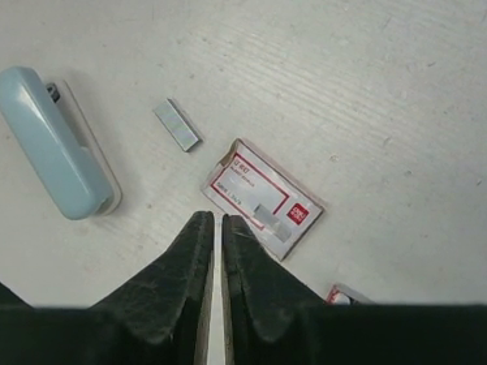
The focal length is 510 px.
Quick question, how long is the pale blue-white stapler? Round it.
Best guess, 4 in.
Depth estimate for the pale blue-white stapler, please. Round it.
I'd estimate 12 in.
